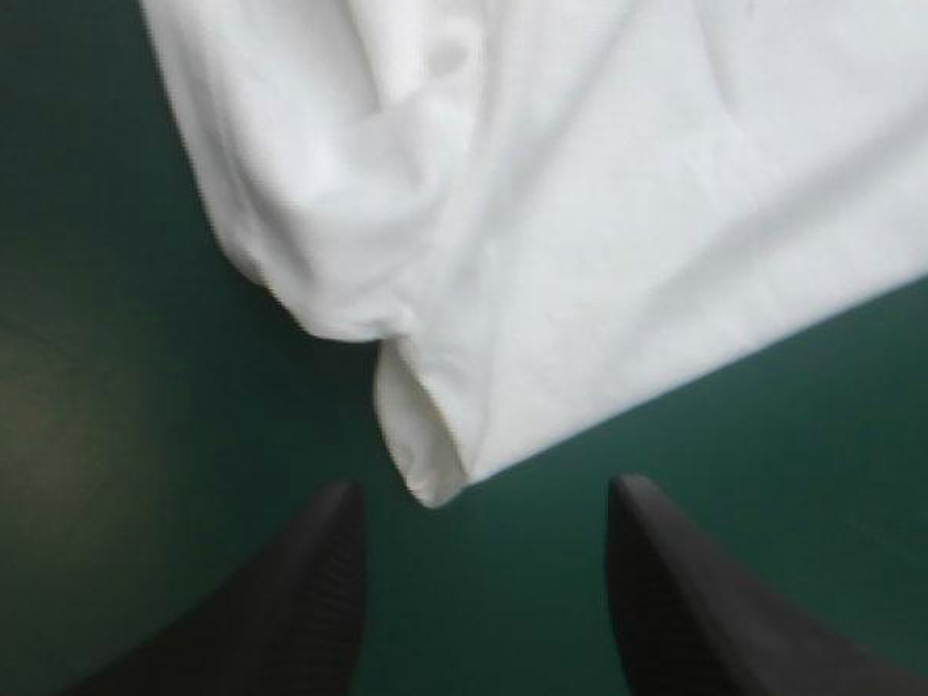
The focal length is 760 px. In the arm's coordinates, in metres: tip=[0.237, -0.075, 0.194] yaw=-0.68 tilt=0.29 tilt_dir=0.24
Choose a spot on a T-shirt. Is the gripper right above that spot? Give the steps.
T-shirt: at (611, 203)
Where the gripper would land: (420, 394)
Error right in the picture ≈ 0.058 m
Error up in the picture ≈ 0.054 m
Picture right, in the arm's axes = (cos(yaw), sin(yaw)) = (cos(-0.68), sin(-0.68)) = (0.778, -0.629)
Picture up, in the arm's axes = (-sin(yaw), cos(yaw)) = (0.629, 0.778)
Move = error right × picture right + error up × picture up = 0.058 × (0.778, -0.629) + 0.054 × (0.629, 0.778) = (0.079, 0.006) m
New position = tip + move = (0.237, -0.075) + (0.079, 0.006) = (0.316, -0.069) m
Length of the move = √(0.079² + 0.006²) = 0.079 m
Lined up (within 0.02 m)? 0.079 ≥ 0.02, so no
